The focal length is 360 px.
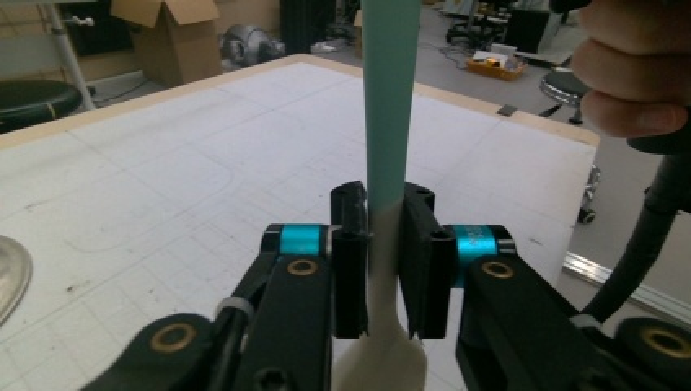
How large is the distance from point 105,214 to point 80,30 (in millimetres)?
2434

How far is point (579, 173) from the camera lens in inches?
15.10

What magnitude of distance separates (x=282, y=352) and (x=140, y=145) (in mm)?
407

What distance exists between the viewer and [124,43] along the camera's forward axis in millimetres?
2230

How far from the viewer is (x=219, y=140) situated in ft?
1.318

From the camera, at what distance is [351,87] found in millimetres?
565

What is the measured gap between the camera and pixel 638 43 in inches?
4.45

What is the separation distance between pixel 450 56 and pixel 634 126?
320.6 cm

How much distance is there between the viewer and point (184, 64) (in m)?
2.041

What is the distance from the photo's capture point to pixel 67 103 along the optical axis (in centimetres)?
99.2

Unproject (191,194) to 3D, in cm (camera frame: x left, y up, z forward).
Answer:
(14.0, 0.1, 32.0)

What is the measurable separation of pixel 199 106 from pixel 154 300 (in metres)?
0.319

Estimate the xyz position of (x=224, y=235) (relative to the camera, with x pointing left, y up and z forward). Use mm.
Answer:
(96, -32, 280)

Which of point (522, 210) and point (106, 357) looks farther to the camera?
point (522, 210)

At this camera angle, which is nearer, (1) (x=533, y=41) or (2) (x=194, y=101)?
(2) (x=194, y=101)

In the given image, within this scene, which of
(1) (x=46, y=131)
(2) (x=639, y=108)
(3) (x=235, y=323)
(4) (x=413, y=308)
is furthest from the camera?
(1) (x=46, y=131)

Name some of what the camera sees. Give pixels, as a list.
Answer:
- slim mint-green utensil (391, 98)

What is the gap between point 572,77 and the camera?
1.230 m
